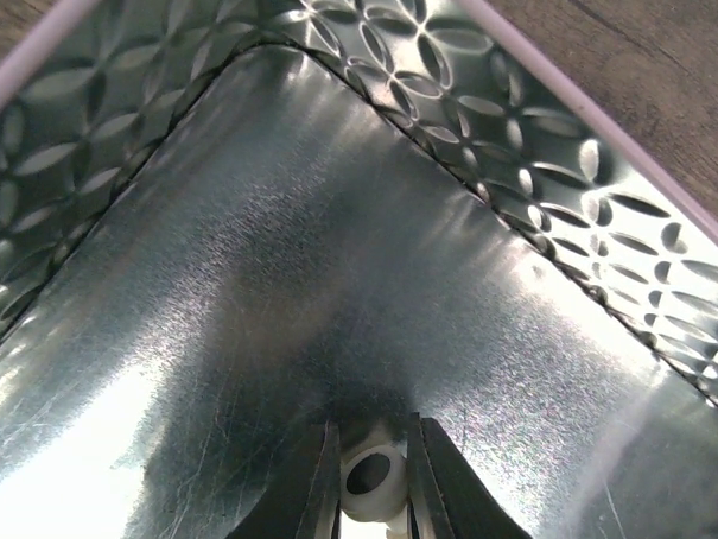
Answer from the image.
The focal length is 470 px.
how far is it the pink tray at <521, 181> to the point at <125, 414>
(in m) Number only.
0.089
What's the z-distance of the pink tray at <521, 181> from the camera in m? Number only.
0.082
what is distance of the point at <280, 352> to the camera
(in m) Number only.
0.098
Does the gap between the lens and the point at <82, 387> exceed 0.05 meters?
yes
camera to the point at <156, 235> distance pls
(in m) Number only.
0.094
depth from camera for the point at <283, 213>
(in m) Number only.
0.098
